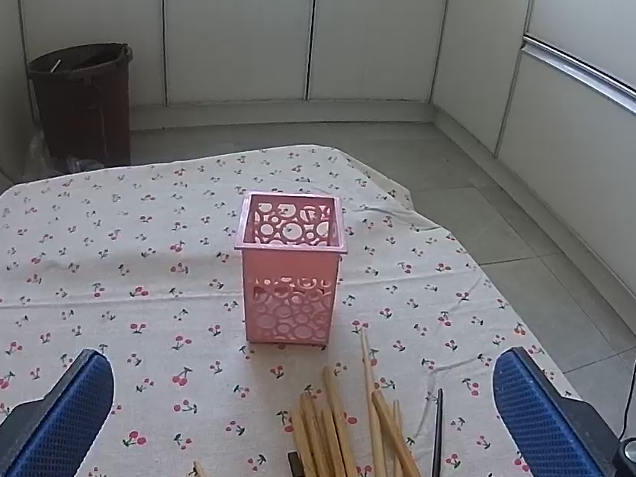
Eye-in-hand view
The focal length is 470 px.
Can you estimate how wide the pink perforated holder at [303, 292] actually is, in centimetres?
6.9 cm or so.
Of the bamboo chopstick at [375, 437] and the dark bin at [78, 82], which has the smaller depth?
It looks like the bamboo chopstick is nearer.
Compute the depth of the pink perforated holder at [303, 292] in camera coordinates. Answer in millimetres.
Roughly 352 mm.
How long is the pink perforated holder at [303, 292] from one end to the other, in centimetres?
Around 12.3 cm long.
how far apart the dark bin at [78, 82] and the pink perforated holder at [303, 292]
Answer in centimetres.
It's about 81.1 cm.
